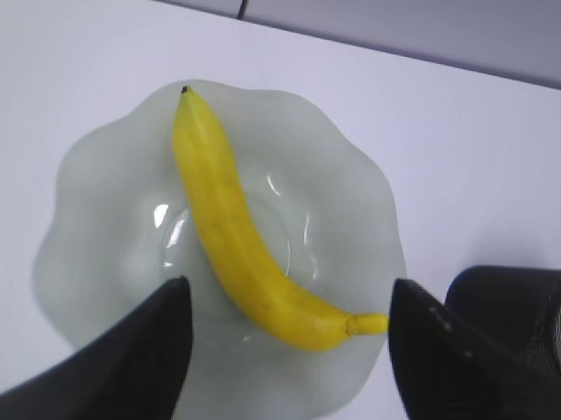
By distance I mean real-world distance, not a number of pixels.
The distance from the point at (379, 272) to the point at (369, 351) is 5.1 cm.
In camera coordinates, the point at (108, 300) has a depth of 26.1 cm.
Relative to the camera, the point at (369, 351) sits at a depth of 28.0 cm.
